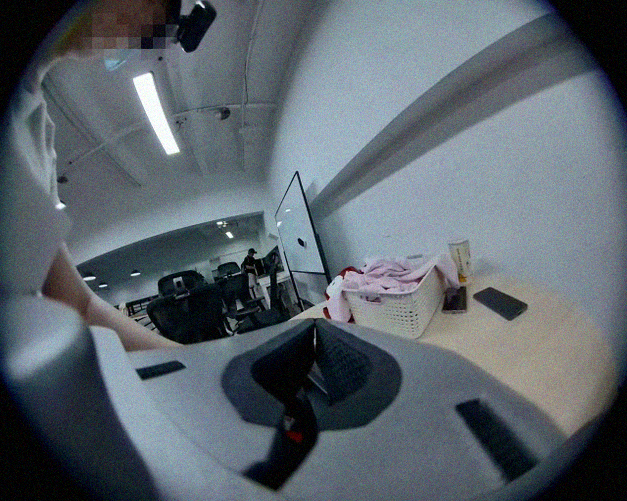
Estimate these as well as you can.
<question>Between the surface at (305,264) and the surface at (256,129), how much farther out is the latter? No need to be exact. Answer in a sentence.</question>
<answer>The surface at (256,129) is farther by 11 in.</answer>
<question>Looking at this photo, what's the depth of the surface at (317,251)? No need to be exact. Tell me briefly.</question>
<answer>Close to 46 in.</answer>
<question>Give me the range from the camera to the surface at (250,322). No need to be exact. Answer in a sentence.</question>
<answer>I'd estimate 53 in.</answer>
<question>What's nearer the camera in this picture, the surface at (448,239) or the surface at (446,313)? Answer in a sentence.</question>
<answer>The surface at (446,313) is the nearer one.</answer>
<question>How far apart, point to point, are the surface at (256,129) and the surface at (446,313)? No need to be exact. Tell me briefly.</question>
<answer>~109 in</answer>
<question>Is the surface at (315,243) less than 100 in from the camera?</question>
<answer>Yes.</answer>
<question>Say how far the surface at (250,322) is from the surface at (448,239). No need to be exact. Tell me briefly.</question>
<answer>66 in</answer>
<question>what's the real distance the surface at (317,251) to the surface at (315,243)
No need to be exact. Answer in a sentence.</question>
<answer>That's roughly 3 in.</answer>
